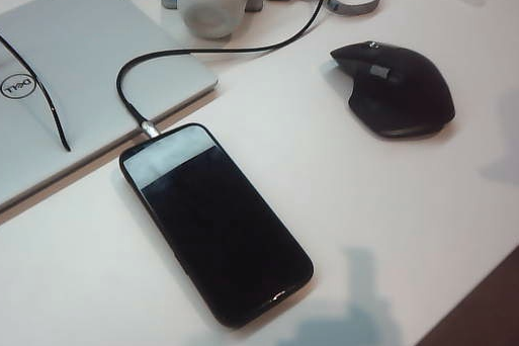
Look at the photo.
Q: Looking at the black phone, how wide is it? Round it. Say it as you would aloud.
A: eight centimetres
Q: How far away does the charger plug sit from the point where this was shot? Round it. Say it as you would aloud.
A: thirty-eight centimetres
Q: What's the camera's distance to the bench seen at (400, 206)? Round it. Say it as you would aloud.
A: thirty-seven centimetres
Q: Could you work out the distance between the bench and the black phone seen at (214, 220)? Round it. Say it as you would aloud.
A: fifteen centimetres
